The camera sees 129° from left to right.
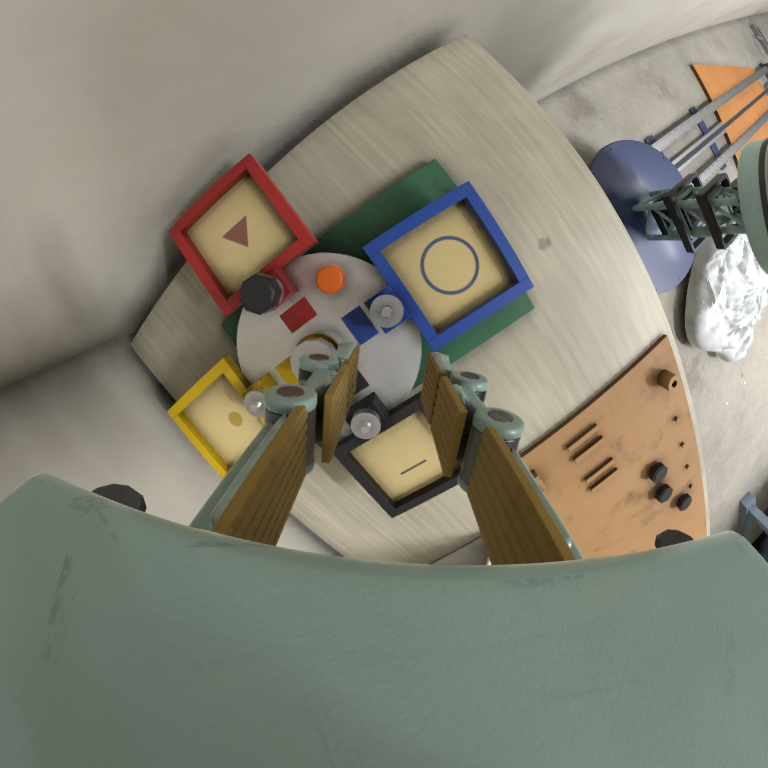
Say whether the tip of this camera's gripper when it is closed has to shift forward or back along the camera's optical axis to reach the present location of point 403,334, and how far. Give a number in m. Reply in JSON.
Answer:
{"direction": "forward", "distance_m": 0.078}

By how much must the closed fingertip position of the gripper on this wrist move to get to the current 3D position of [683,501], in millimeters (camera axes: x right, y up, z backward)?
(475, -188, -171)

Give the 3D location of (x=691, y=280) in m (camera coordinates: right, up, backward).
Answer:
(1.252, 0.421, -0.936)

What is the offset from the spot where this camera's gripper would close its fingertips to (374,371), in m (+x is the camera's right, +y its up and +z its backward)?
(-0.012, 0.010, -0.089)

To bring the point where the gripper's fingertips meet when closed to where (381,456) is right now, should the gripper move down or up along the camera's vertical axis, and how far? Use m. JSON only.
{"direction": "down", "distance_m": 0.069}

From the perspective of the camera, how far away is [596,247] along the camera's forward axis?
287mm

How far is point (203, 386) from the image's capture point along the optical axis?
0.29 metres

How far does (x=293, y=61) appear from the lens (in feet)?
0.55

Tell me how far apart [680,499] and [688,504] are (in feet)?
0.07

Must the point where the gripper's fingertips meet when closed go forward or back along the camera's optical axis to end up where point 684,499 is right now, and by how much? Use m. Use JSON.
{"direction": "forward", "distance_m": 0.171}

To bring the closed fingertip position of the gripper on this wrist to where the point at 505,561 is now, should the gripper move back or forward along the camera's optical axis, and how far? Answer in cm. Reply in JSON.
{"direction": "back", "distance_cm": 11.5}

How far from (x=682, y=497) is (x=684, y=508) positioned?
0.02 m

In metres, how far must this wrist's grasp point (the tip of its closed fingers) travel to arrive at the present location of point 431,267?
0.11

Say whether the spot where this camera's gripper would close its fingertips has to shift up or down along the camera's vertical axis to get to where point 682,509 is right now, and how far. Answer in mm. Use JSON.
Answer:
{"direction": "down", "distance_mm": 204}

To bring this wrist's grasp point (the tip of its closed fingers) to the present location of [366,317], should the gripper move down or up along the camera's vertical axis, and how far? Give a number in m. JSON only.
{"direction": "up", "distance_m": 0.054}

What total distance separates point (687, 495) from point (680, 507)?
2.3cm

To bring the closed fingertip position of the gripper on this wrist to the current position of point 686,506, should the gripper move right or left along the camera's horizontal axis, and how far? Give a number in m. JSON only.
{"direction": "right", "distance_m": 0.489}

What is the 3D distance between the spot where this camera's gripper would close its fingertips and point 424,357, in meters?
0.13

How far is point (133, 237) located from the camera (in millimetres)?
220

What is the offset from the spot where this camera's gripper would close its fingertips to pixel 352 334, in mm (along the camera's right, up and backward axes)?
(-30, 41, -79)
